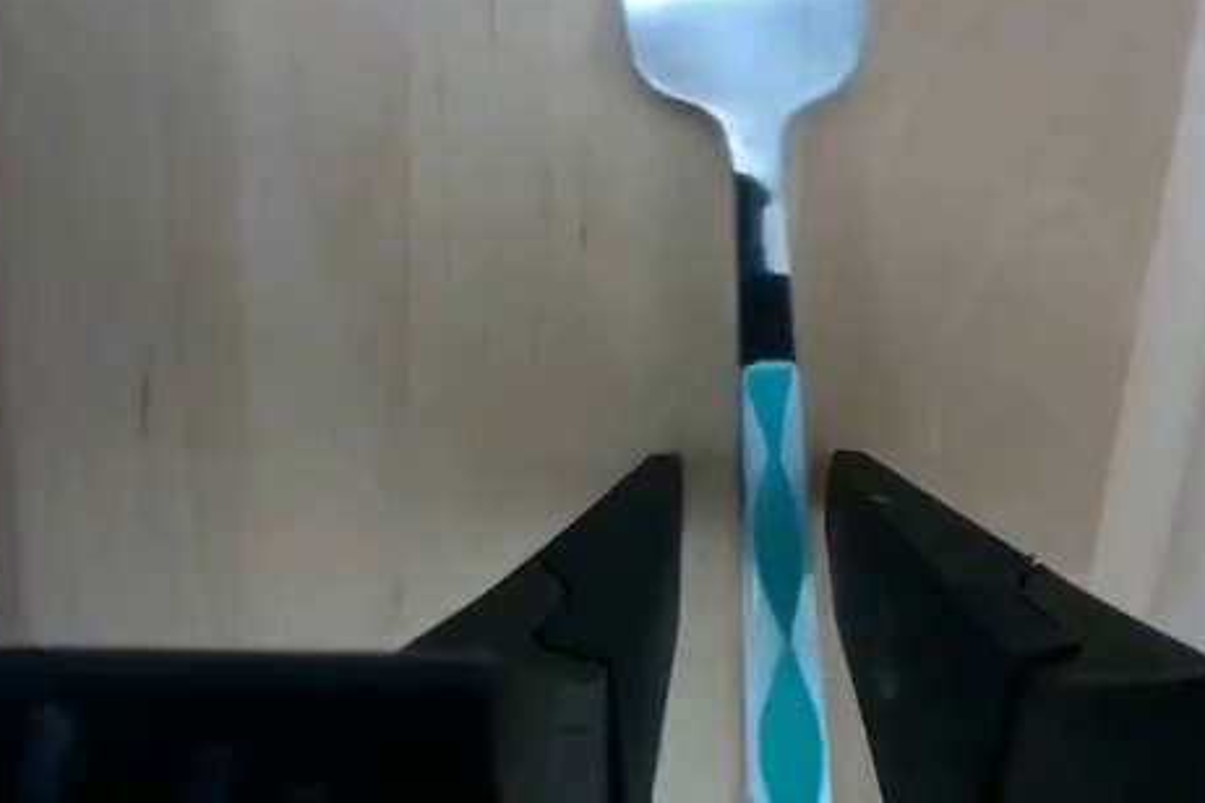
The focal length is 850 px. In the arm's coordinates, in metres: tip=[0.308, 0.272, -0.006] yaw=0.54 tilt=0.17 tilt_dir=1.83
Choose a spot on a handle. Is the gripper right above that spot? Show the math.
Handle: at (773, 452)
Where the gripper would land: (756, 490)
Offset right in the picture: about 0.000 m
Offset up in the picture: about 0.008 m
Picture right, in the arm's axes = (cos(yaw), sin(yaw)) = (cos(0.54), sin(0.54)) = (0.858, 0.514)
Picture up, in the arm's axes = (-sin(yaw), cos(yaw)) = (-0.514, 0.858)
Move = offset right * picture right + offset up * picture up = 0.000 * (0.858, 0.514) + 0.008 * (-0.514, 0.858) = (-0.004, 0.007) m
New position = tip + move = (0.308, 0.272) + (-0.004, 0.007) = (0.304, 0.279) m
Length of the move = sqrt((-0.004)^2 + 0.007^2) = 0.008 m
Lined up (within 0.02 m)? 0.008 < 0.02, so yes
